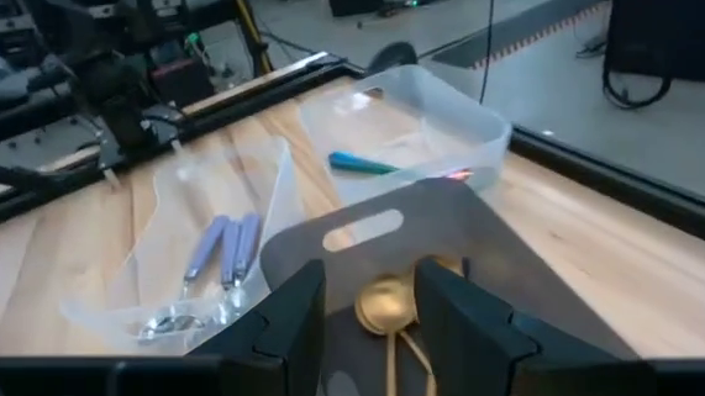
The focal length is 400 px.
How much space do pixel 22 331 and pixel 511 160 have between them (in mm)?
502

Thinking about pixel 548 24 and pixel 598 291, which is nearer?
pixel 598 291

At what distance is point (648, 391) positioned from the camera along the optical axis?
3.9 centimetres

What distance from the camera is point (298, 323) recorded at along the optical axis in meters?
0.07

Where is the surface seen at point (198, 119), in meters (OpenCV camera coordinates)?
(-0.260, -0.133, 0.666)

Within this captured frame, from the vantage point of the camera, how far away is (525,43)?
270.4cm

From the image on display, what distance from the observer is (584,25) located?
8.867 feet

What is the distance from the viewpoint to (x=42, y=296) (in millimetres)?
400

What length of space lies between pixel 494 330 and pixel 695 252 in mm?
300

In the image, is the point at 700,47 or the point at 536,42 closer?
the point at 700,47

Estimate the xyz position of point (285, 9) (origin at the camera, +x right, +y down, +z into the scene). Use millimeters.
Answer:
(-874, -2462, 5210)

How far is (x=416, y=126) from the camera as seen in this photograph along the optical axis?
486mm

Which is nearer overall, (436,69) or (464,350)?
(464,350)

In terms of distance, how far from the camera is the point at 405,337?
0.27 meters

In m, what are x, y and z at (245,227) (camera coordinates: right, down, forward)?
(-0.107, 0.030, 0.396)

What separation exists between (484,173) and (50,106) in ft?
3.27

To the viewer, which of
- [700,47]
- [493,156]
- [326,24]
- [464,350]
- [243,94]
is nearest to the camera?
[464,350]

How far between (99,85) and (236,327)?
0.60 meters

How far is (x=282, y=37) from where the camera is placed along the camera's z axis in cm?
415.5

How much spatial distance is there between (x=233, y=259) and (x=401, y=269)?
0.512 ft

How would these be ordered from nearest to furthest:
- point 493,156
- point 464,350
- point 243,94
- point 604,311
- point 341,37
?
point 464,350 → point 604,311 → point 493,156 → point 243,94 → point 341,37

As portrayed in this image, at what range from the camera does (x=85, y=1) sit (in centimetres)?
38.9

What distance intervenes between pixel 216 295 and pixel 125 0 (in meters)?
0.30
